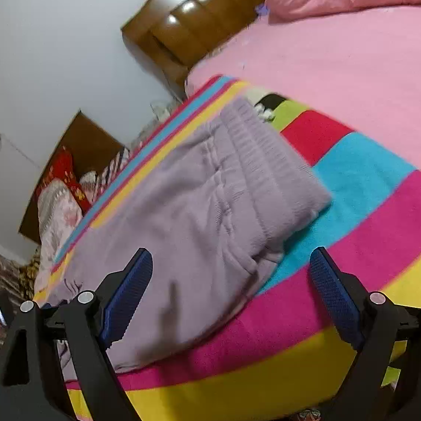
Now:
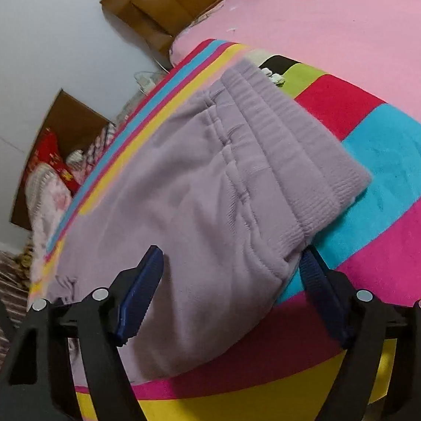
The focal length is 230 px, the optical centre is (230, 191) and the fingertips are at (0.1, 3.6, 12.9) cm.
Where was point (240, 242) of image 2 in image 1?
[221, 244]
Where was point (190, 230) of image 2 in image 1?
[184, 237]
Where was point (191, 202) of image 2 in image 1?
[187, 215]
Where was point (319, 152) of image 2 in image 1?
[284, 177]
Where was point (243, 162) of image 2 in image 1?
[229, 185]
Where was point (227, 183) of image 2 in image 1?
[215, 200]
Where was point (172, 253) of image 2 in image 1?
[168, 256]
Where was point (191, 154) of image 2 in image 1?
[191, 177]
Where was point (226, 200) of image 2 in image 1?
[214, 214]
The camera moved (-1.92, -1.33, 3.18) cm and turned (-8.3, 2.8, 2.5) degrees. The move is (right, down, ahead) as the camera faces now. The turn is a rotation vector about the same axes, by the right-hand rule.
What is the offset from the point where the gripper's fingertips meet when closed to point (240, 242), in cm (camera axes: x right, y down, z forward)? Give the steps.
Match in image 1: (221, 244)
Lens distortion: small
Without the rotation = (221, 244) rotated by (8.3, -2.8, -2.5) degrees = (212, 210)
Shift in y = 210 - 242 = -32 px
Pixels from centre = 210 - 191 = 19 px
Depth = (focal length · move down - pixels from centre · move ahead) / shift = (230 · (-1.33) - 19 · 3.18) / (-32) = (-305.9 - 60.42) / (-32) = -366.32 / (-32) = 11.4 cm
Right of the camera = (x - centre x) · depth / focal length = (240 - 230) · 11.4 / 230 = 0.5 cm
Down from the camera = (y - centre y) · depth / focal length = (242 - 191) · 11.4 / 230 = 2.5 cm
Offset = (right, down, depth) - fingertips = (0.5, 2.5, 11.4) - (0.1, 3.6, 12.9) = (0.4, -1.1, -1.5) cm
If I closed now, would that point be between the fingertips? maybe
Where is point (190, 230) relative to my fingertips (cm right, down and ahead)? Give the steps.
Match in image 1: (184, 237)
Lens distortion: small
Without the rotation = (184, 237) rotated by (8.3, -2.8, -2.5) degrees = (174, 206)
Shift in y = 206 - 230 = -24 px
Pixels from centre = 206 - 191 = 15 px
Depth = (focal length · move down - pixels from centre · move ahead) / shift = (230 · (-1.33) - 15 · 3.18) / (-24) = (-305.9 - 47.7) / (-24) = -353.6 / (-24) = 14.7 cm
Right of the camera = (x - centre x) · depth / focal length = (190 - 230) · 14.7 / 230 = -2.6 cm
Down from the camera = (y - centre y) · depth / focal length = (230 - 191) · 14.7 / 230 = 2.5 cm
Offset = (right, down, depth) - fingertips = (-2.6, 2.5, 14.7) - (0.1, 3.6, 12.9) = (-2.7, -1.1, 1.8) cm
If I closed now, would that point be between the fingertips? no
